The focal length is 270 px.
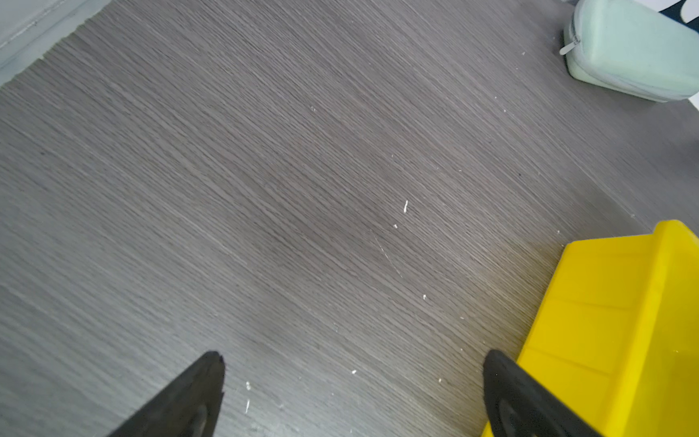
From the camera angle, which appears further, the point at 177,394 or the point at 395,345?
the point at 395,345

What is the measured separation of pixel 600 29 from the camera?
0.897 feet

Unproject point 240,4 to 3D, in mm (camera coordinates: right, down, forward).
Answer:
(-83, -152, 203)

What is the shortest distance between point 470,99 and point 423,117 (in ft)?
0.187

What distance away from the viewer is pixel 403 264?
20.8 cm

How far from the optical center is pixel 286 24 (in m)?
0.212

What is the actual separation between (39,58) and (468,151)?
0.309 meters

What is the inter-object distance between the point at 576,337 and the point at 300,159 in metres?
0.233

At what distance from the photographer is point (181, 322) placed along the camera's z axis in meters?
0.160

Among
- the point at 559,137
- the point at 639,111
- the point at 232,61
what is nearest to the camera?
the point at 232,61

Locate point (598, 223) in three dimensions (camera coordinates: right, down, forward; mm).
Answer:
(253, 4, 280)

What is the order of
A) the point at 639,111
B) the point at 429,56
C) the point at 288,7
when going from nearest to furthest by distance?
the point at 288,7
the point at 429,56
the point at 639,111

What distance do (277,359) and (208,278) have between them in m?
0.066

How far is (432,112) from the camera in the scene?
0.239 meters

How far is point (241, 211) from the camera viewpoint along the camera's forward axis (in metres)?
0.179

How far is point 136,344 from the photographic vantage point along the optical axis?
152 millimetres

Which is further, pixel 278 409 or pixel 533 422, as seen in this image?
pixel 278 409

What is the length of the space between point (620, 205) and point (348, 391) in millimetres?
334

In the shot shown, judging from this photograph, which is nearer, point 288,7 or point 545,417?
point 545,417

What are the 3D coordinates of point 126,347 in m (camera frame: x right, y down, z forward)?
(-0.127, 0.069, 0.150)

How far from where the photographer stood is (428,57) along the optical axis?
248mm

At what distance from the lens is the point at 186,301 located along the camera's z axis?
0.162 metres

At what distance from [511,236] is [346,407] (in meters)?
0.190
